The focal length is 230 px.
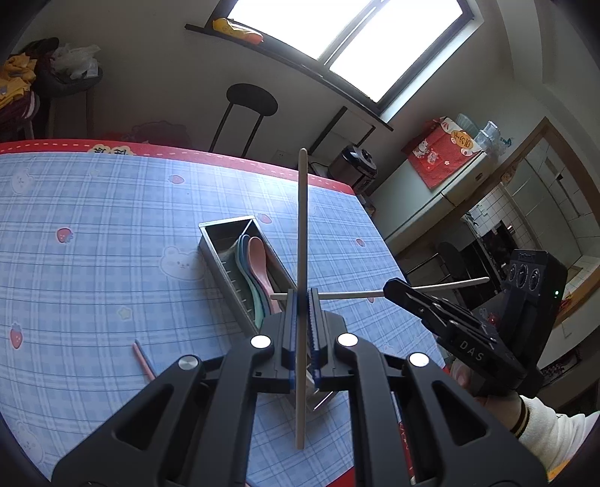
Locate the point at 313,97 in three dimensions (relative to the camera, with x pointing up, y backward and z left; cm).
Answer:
(82.4, -114.2, -7.8)

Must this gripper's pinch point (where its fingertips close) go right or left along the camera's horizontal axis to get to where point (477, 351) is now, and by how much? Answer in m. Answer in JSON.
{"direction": "right", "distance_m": 0.117}

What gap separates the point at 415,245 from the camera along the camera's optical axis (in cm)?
217.9

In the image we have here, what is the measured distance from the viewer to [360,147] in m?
1.654

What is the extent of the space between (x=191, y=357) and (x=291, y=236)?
383 mm

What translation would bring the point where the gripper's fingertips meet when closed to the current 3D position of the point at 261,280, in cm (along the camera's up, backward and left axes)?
(-1.9, -18.1, 5.2)

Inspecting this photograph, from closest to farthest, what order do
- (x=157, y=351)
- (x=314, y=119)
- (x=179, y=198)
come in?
(x=157, y=351) < (x=179, y=198) < (x=314, y=119)

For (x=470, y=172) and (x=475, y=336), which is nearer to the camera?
(x=475, y=336)

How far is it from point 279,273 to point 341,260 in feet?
0.641

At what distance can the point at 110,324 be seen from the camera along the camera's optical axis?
0.181 metres

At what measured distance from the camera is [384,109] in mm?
1526

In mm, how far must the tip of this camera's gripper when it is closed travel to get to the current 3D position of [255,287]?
188

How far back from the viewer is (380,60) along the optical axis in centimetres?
115.0

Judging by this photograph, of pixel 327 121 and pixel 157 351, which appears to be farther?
pixel 327 121

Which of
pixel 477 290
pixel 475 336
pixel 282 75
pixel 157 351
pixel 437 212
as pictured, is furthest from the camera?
pixel 477 290

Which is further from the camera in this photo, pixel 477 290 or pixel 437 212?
pixel 477 290

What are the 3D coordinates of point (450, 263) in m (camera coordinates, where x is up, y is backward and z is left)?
(-0.140, -1.216, -0.936)

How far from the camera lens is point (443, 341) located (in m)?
0.129

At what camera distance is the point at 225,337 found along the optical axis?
261 millimetres

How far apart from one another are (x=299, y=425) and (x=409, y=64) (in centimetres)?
199.0

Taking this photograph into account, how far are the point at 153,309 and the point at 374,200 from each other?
6.617 feet

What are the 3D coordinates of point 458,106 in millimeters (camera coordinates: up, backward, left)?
(1266, -1515, -1496)

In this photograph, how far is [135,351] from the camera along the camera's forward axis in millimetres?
184

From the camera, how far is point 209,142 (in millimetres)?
1130

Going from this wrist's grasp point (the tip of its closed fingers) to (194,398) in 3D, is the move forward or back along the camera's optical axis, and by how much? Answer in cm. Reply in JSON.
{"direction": "back", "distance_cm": 7.7}

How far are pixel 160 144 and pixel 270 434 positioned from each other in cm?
117.2

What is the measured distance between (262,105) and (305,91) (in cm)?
35.5
